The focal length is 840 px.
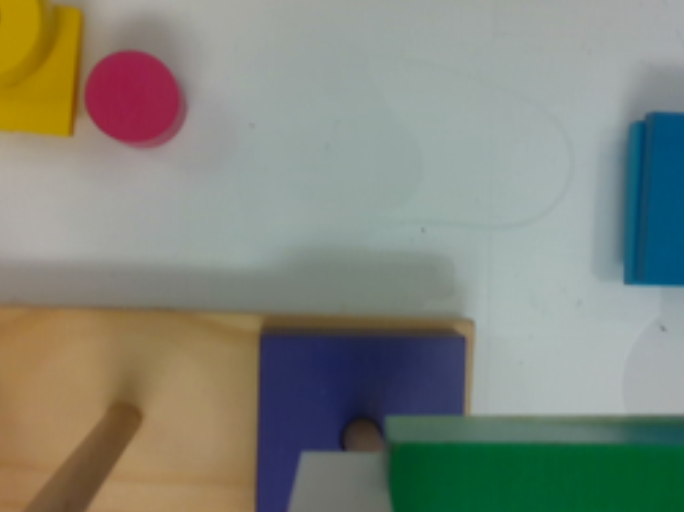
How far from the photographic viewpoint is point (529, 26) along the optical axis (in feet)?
1.163

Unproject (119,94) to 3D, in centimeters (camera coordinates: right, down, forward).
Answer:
(-8.4, -6.1, 32.2)

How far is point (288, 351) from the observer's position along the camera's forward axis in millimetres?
317

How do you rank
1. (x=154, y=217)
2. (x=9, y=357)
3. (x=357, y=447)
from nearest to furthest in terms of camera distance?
(x=357, y=447)
(x=9, y=357)
(x=154, y=217)

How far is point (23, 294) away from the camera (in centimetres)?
34.7

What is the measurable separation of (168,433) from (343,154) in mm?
133

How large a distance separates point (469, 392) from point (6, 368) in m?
0.181

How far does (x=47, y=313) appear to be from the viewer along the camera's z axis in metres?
0.327

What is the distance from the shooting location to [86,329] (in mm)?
329

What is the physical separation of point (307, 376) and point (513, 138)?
0.134 metres

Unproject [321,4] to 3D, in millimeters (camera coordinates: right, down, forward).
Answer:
(-8, -104, 349)

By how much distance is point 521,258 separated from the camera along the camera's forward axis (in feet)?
1.175

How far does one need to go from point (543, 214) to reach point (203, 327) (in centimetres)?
15.0

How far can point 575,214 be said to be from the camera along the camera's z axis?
0.359 meters

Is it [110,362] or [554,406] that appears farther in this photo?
[554,406]

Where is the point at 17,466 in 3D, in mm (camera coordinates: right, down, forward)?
(-125, 81, 330)

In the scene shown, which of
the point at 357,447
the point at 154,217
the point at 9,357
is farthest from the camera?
the point at 154,217

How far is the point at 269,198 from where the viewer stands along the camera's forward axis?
0.351 meters

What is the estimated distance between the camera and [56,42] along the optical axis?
0.324 meters

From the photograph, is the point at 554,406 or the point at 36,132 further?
the point at 554,406

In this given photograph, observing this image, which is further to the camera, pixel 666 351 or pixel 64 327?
pixel 666 351

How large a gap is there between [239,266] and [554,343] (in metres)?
0.139
